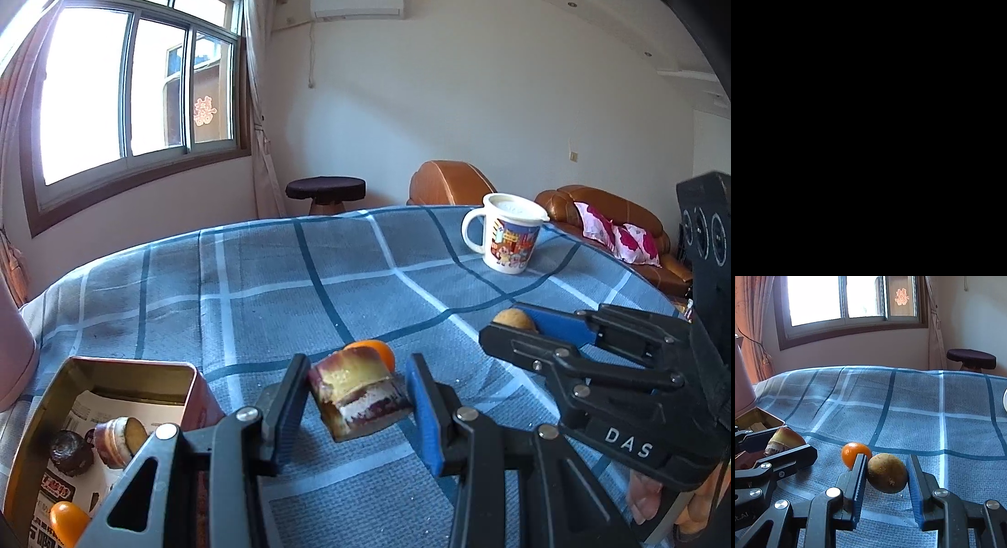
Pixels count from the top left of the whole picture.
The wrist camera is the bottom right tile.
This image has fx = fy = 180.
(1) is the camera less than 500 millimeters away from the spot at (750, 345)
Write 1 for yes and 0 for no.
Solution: 0
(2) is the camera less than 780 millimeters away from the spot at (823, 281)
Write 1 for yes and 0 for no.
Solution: 0
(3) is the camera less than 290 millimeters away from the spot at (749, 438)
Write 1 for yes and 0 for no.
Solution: 1
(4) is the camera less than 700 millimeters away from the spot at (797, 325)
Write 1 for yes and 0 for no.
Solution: 0
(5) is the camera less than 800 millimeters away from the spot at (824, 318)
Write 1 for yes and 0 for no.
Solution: 0
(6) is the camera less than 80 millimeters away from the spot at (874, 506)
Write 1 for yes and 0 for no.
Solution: 0
